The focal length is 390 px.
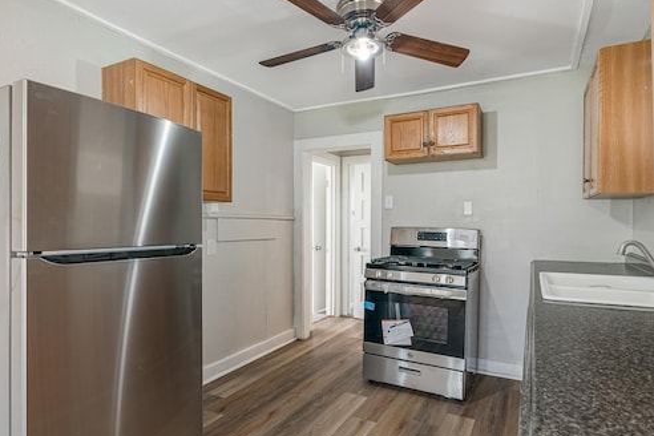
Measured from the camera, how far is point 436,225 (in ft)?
10.9

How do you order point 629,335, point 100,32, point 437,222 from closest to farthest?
point 629,335 → point 100,32 → point 437,222

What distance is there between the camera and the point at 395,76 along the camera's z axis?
3026 millimetres

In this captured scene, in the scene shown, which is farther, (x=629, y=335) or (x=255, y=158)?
(x=255, y=158)

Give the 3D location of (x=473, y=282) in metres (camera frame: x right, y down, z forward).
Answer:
(1.09, 0.48, 2.85)

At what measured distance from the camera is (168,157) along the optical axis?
5.35 ft

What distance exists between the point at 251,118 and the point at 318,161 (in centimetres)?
131

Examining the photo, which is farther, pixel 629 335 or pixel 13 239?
pixel 13 239

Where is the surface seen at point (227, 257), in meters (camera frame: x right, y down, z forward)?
(-0.80, 0.32, 3.18)

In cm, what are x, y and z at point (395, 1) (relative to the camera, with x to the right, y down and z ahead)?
(28, -89, 159)

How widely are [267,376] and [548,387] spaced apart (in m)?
2.71

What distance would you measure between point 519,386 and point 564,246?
1.09 metres

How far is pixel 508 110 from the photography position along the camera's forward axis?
119 inches

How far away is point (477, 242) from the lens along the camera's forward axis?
10.2 ft

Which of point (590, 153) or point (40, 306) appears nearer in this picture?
point (40, 306)

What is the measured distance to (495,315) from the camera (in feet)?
10.1

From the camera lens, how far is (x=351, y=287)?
16.6 ft

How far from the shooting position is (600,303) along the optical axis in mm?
1296

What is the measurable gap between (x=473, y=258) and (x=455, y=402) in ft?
3.54

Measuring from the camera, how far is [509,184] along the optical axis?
9.98ft

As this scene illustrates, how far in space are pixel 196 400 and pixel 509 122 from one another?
113 inches

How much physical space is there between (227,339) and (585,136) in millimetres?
3036

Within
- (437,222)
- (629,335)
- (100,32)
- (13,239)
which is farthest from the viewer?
(437,222)
